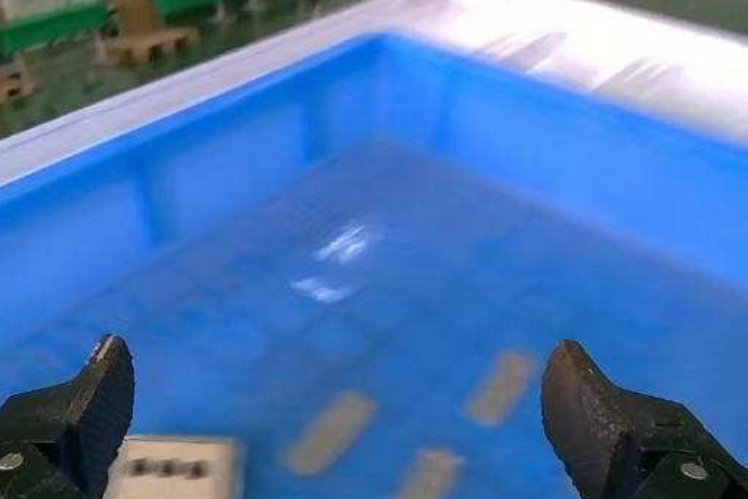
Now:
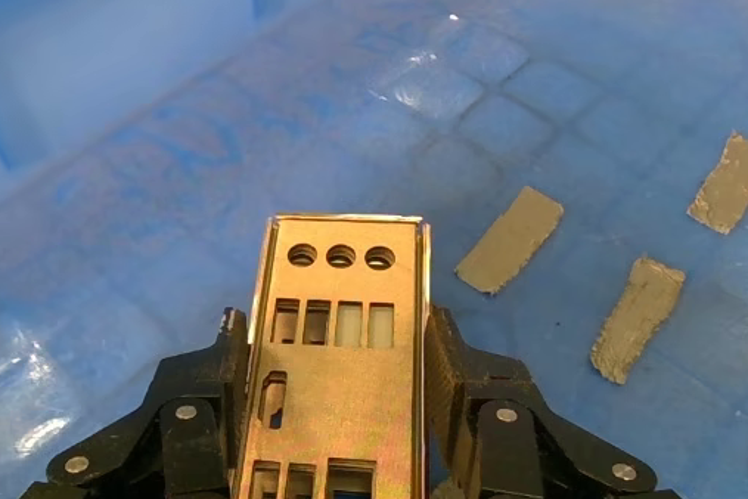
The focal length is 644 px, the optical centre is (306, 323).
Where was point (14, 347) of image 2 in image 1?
out of view
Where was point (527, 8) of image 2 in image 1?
[369, 245]
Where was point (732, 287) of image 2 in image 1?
[495, 470]
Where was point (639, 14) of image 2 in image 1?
[453, 252]
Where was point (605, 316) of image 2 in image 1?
[396, 494]
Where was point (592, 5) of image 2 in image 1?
[418, 244]
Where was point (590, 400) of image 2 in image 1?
out of view
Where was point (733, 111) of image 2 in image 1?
[513, 330]
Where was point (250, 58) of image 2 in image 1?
[146, 280]
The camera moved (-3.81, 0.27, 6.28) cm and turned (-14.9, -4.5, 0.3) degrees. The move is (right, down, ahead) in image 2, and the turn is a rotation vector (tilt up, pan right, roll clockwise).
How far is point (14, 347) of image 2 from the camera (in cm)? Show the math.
In image 1: out of view, so can't triangulate
Estimated depth ≈ 21.3 cm
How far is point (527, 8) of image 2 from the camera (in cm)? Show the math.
In image 1: (369, 245)
Lens distortion: small
With the camera's turn undone = (369, 245) rotated by (14.9, 4.5, -0.3) degrees = (426, 63)
Shift in x = 426 - 527 = -101 px
Pixels from centre = 426 - 306 = 120 px
Depth = (focal length × move right - pixels from centre × move ahead) / shift = (644 × (-3.81) - 120 × 6.28) / (-101) = (-2453.64 - 753.6) / (-101) = -3207.24 / (-101) = 31.8 cm
